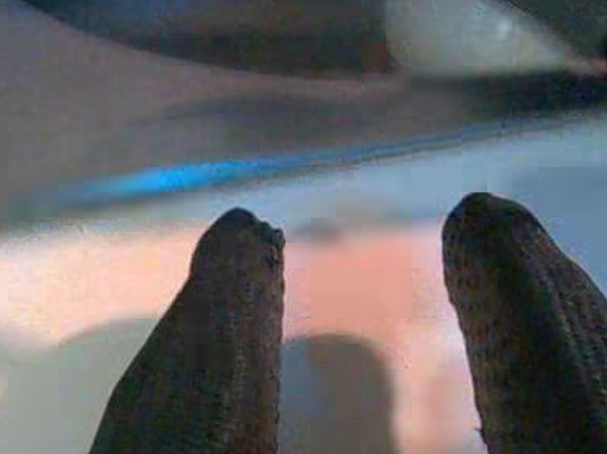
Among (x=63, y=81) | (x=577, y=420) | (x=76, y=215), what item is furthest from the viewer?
(x=63, y=81)

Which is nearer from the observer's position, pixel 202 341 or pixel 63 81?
pixel 202 341

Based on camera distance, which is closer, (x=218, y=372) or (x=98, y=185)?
(x=218, y=372)

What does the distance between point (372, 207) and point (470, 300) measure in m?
0.05

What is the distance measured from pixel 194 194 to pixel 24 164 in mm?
34

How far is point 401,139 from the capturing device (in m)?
0.15

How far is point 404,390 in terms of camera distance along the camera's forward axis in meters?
0.11

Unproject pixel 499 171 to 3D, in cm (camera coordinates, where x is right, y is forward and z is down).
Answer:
(4.7, 15.1, -1.3)

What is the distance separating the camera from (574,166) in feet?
0.52

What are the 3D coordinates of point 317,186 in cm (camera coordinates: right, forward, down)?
(0.3, 13.6, -0.9)

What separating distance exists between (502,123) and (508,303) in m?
0.10

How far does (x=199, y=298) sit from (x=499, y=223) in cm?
4.1

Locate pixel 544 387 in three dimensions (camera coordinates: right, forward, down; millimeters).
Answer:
(25, 66, 17)

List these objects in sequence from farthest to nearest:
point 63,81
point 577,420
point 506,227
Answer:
1. point 63,81
2. point 506,227
3. point 577,420

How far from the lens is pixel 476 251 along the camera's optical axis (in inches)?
3.39

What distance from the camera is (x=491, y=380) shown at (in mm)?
78

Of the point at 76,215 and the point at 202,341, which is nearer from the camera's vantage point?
the point at 202,341

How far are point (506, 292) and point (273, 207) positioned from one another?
63mm

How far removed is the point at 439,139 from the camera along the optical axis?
6.04 inches

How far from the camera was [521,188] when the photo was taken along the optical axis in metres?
0.15

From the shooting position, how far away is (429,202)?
140 mm

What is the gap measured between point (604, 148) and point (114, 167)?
0.12 m

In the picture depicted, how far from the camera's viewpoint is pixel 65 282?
0.368ft
